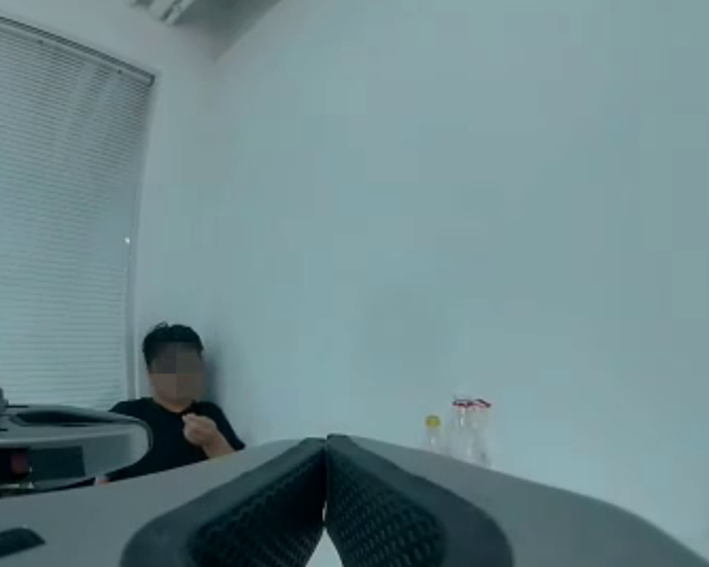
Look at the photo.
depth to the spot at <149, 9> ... 1032 millimeters
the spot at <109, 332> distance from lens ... 1116 millimeters
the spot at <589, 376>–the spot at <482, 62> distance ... 592 millimeters
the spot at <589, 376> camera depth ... 494 millimeters
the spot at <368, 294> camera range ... 693 millimeters
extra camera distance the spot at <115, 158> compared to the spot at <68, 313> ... 182 millimeters
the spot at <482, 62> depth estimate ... 504 millimeters
